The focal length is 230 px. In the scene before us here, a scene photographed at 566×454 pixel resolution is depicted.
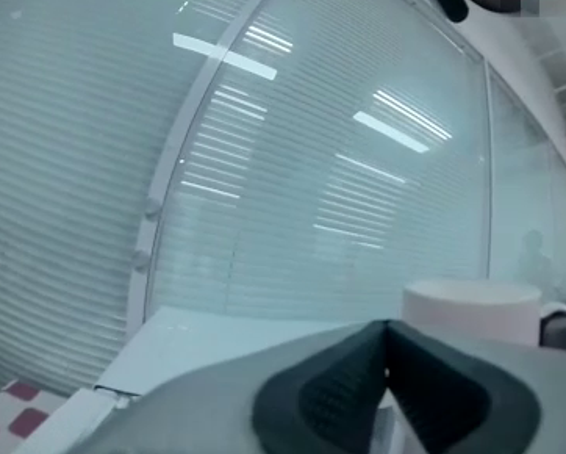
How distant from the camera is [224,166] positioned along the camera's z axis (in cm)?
51.8

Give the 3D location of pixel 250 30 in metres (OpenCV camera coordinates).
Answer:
(-0.124, -0.510, 0.539)

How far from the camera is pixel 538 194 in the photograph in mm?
1026

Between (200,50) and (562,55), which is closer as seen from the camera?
(200,50)

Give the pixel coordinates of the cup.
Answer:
(476,310)

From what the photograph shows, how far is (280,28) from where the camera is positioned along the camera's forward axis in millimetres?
564

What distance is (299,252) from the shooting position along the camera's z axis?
0.56 meters

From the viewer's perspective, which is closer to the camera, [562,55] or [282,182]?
[282,182]

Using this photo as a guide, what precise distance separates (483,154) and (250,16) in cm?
113.5

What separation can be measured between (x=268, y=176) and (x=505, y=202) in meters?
1.24

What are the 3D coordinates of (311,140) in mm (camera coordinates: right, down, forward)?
(65, -220, 580)

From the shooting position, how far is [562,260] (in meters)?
1.16

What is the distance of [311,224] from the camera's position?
1.870ft

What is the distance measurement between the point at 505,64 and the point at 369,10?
1.40m

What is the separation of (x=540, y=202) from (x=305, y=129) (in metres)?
1.83

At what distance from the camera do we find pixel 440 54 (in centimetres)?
77.7

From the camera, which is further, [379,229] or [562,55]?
[562,55]

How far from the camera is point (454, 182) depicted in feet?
2.45
